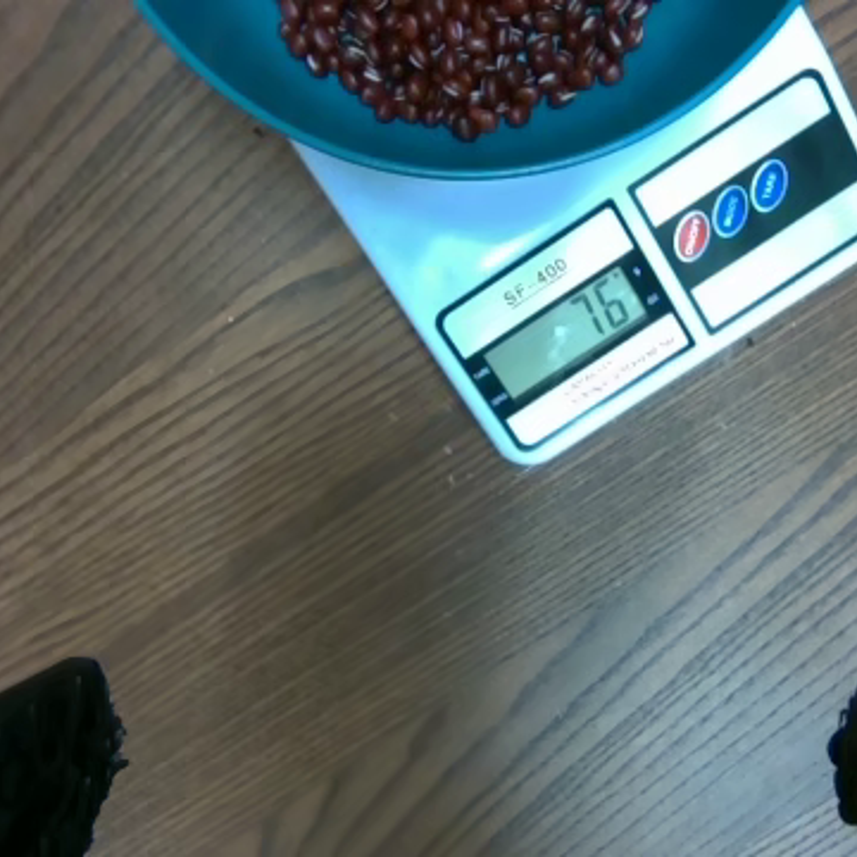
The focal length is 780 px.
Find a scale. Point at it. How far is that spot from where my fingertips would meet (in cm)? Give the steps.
Where the fingertips would meet: at (485, 705), depth ≈ 9.5 cm
Scale: at (582, 274), depth ≈ 24.8 cm
Ahead = object depth - fingertip depth = 24.8 - 9.5 = 15.3 cm
Right of the fingertips ≈ 2.9 cm
Down from the fingertips ≈ -8.4 cm
Straight-line distance = √(ahead² + right² + down²) = √(15.3² + 2.9² + (-8.4)²) = 17.7 cm
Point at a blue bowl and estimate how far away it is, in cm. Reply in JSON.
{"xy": [710, 34], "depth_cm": 18.8}
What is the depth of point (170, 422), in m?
0.274
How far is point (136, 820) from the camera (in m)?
0.301
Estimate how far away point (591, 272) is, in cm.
24.8
